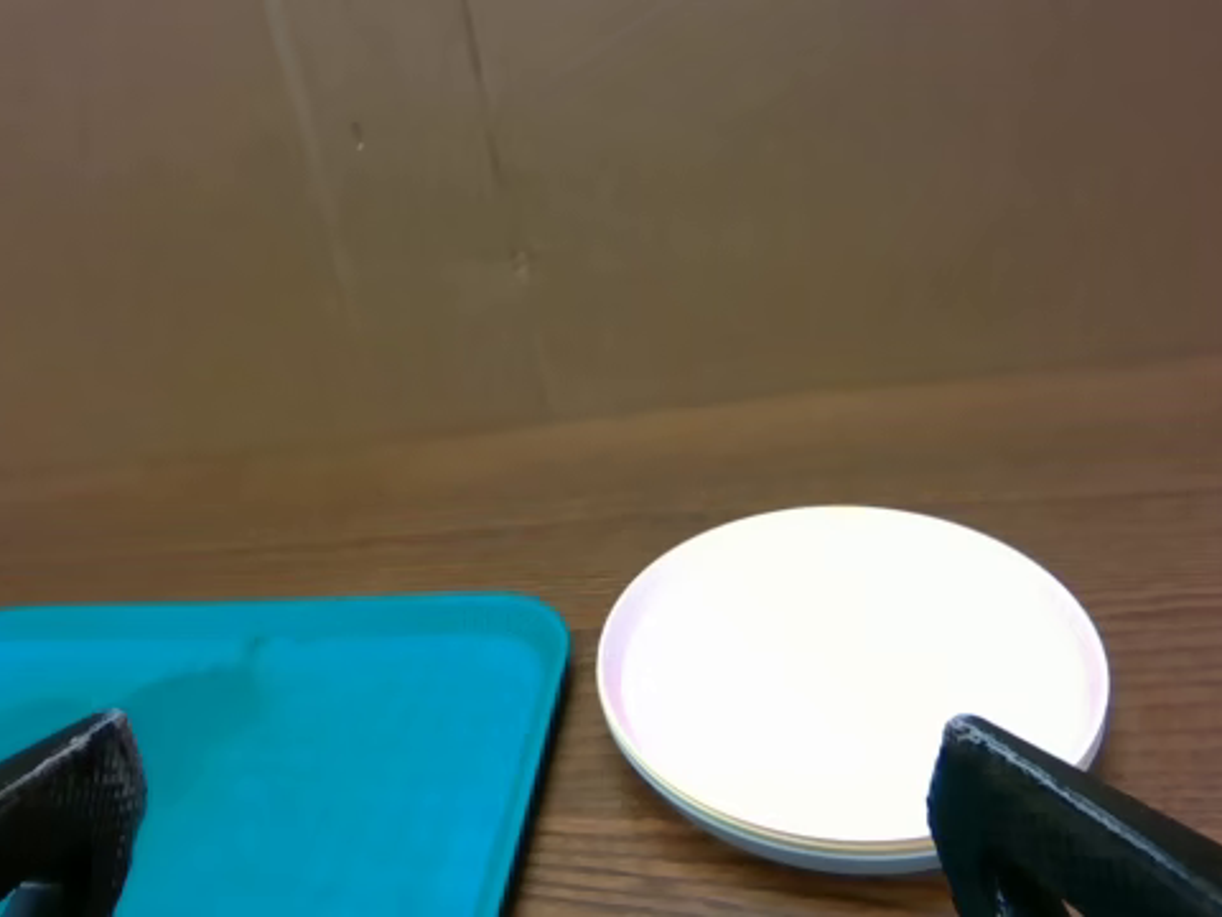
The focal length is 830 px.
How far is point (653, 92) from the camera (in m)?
0.545
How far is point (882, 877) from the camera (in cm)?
26.4
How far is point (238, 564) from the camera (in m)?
0.551
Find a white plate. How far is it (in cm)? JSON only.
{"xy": [851, 676], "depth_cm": 33.7}
